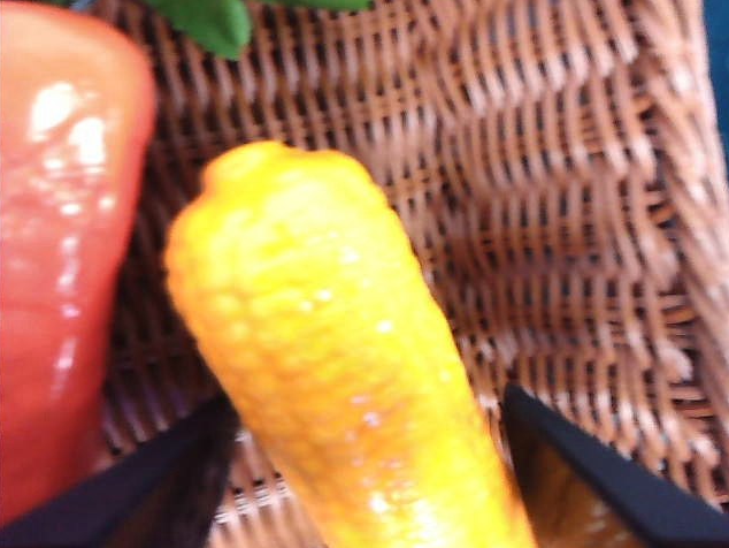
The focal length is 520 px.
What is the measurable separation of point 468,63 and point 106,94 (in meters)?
0.083

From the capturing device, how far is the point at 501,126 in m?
0.128

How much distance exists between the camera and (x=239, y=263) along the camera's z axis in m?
0.087

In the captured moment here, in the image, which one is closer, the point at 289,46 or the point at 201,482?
the point at 201,482

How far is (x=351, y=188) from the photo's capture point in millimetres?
95

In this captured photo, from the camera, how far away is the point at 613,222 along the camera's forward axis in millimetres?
114

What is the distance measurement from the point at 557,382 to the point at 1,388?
12.1cm

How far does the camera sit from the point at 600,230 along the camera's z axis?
11.6 centimetres

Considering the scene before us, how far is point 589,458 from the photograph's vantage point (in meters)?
0.085

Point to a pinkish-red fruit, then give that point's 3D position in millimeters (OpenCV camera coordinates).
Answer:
[53,227], at (-52, -8, 89)

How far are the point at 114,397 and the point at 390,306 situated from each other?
0.258 ft

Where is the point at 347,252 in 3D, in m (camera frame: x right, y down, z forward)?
(-0.003, -0.004, 0.091)

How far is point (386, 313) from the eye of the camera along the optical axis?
0.309ft

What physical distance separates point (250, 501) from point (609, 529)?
9.2 cm

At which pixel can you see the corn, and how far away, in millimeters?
[340,367], 92 millimeters

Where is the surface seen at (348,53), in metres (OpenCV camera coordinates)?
(-0.004, -0.056, 0.134)

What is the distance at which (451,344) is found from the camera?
0.107 m

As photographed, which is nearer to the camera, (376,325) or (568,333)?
(376,325)
